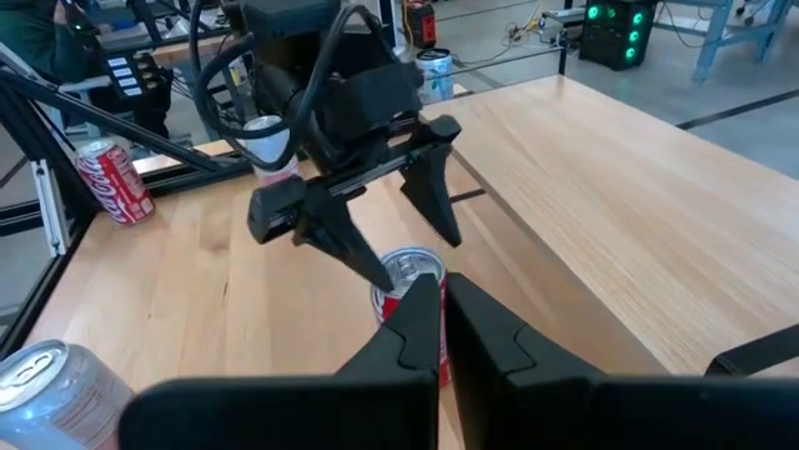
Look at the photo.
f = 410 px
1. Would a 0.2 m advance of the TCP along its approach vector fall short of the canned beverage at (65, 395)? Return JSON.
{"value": false}
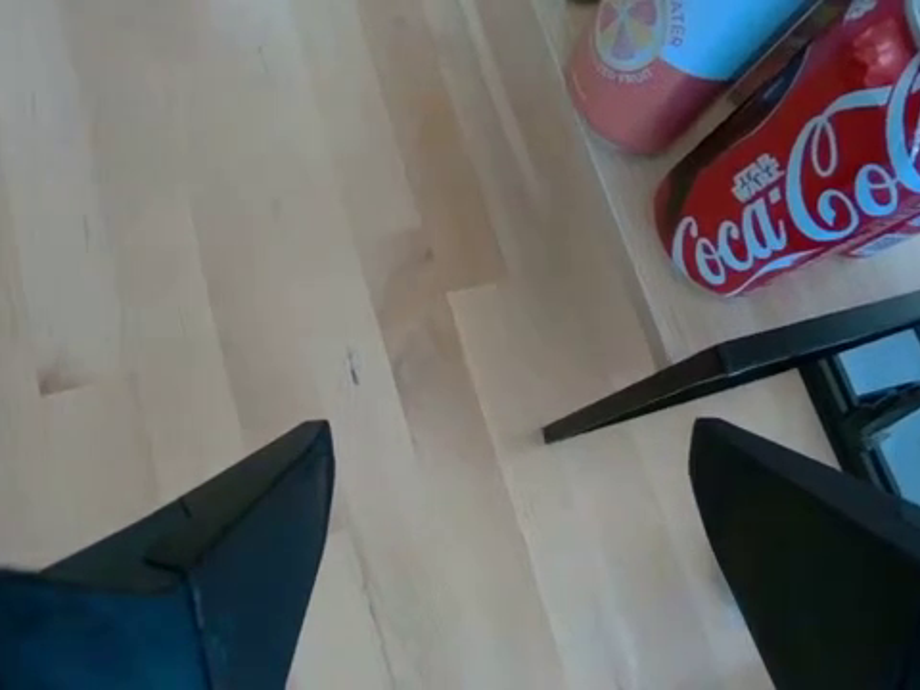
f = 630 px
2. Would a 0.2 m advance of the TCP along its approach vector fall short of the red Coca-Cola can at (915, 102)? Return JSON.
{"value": false}
